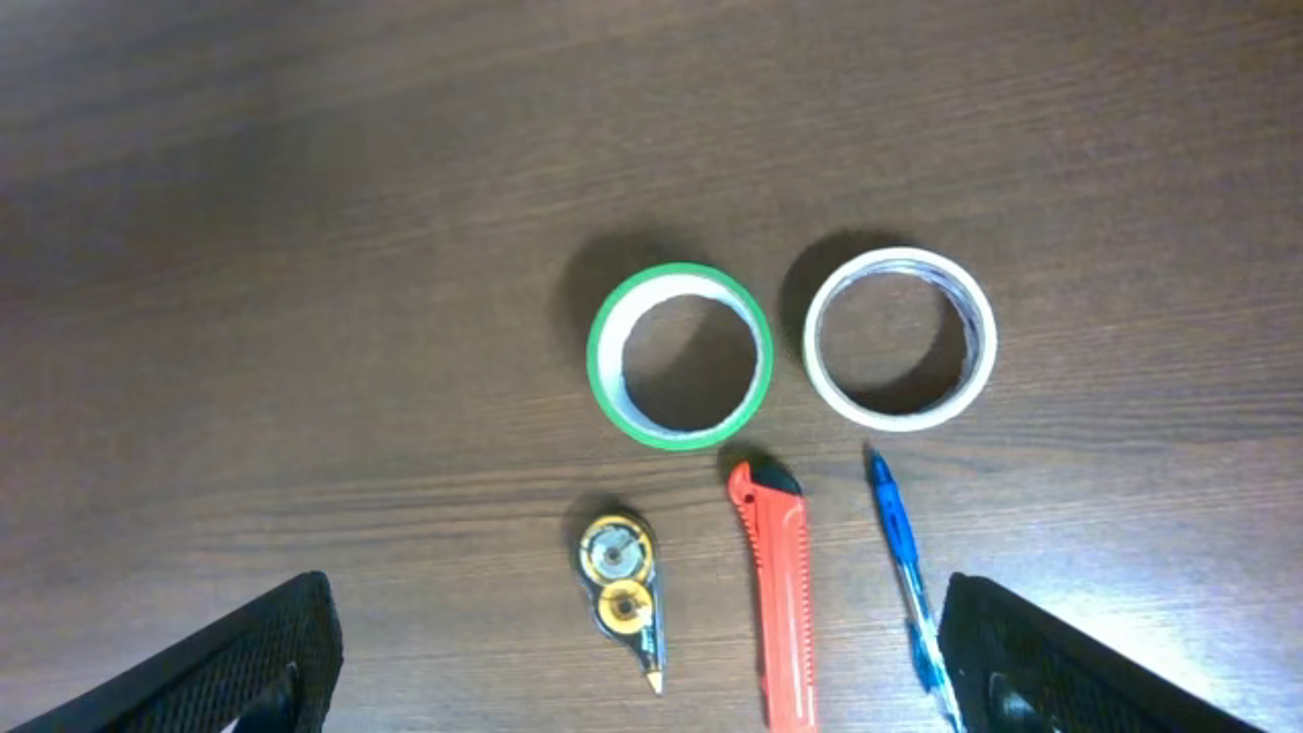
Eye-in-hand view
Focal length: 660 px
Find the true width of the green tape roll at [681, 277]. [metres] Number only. 0.088
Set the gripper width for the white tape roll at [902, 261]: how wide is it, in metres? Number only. 0.091
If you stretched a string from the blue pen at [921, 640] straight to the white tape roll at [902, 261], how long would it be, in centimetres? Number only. 19.2
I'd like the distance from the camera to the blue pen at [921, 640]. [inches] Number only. 13.1
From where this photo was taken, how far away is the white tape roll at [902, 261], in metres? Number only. 0.331
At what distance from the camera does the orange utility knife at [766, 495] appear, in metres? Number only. 0.339
